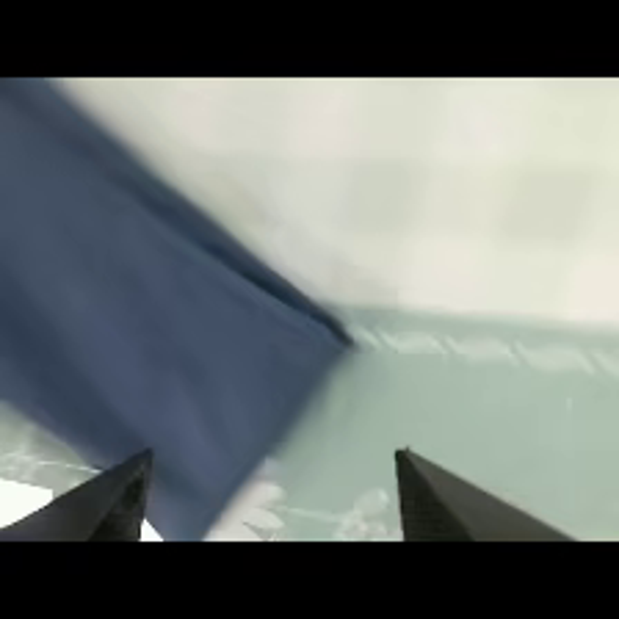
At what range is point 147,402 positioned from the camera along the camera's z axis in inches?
16.95

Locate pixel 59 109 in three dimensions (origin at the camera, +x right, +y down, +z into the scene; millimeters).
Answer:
(-133, -149, 402)

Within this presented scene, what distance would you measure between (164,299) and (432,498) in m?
0.275

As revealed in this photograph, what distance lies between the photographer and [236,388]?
403mm

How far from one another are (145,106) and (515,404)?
0.274 metres

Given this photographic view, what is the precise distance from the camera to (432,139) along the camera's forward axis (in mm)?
325

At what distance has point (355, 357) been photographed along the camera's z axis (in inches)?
14.50

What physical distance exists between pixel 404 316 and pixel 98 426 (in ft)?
0.772

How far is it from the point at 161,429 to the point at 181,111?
0.205 meters

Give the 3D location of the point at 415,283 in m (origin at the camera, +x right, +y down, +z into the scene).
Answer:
(0.080, -0.033, 0.345)

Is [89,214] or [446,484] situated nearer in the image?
[446,484]

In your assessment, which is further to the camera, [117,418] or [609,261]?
[117,418]

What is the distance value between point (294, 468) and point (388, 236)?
0.157 metres

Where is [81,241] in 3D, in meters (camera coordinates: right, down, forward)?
(-0.124, -0.068, 0.420)

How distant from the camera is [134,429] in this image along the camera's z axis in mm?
442

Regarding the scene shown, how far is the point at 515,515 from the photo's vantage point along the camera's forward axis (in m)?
0.145

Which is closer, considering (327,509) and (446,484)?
(446,484)

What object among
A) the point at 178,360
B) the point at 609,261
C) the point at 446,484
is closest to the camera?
the point at 446,484

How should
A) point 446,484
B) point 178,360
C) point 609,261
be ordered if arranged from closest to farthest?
point 446,484, point 609,261, point 178,360

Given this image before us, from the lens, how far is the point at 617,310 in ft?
1.017

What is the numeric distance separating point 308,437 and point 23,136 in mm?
269

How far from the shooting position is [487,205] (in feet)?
1.055

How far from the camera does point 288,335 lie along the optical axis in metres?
0.381
